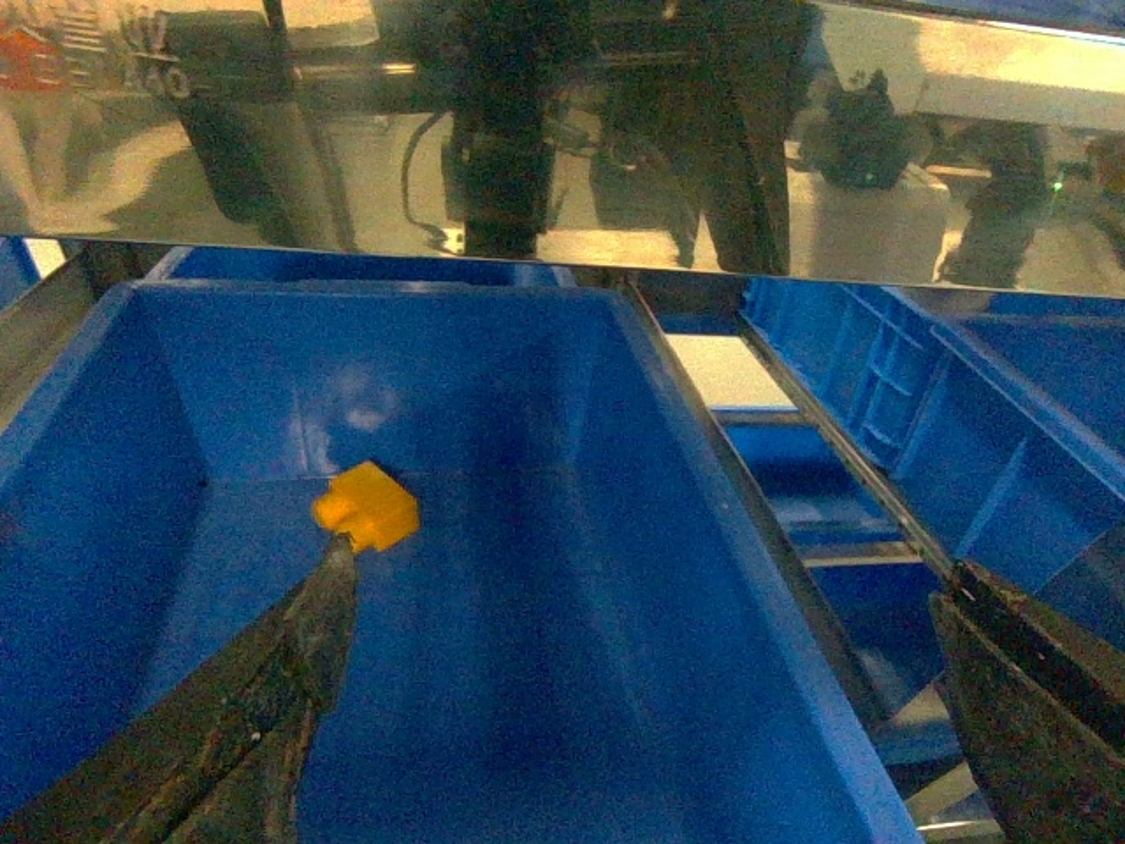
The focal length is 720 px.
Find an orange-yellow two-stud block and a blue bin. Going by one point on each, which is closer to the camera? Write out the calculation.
Orange-yellow two-stud block: at (364, 505), depth ≈ 53.0 cm
Blue bin: at (587, 663), depth ≈ 48.1 cm
Compare the depths: 48.1 < 53.0
Closer: blue bin
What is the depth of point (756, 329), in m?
0.98
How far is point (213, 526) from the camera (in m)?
0.54
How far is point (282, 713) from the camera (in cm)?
8.1
